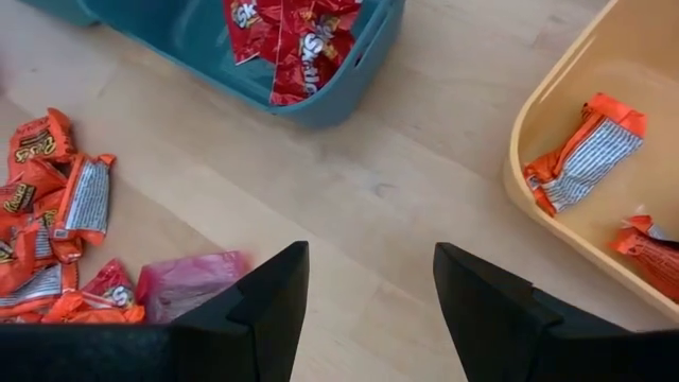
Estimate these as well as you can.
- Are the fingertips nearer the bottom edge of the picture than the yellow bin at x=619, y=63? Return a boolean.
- True
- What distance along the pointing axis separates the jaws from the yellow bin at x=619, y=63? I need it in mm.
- 135 mm
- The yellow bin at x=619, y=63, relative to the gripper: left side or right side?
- Right
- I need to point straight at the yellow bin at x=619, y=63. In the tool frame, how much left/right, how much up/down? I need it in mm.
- Right by 164 mm and up by 57 mm
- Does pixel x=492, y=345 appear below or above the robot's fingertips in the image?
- Below
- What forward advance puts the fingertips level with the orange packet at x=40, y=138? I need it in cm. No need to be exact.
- 20 cm
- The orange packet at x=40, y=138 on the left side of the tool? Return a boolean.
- True
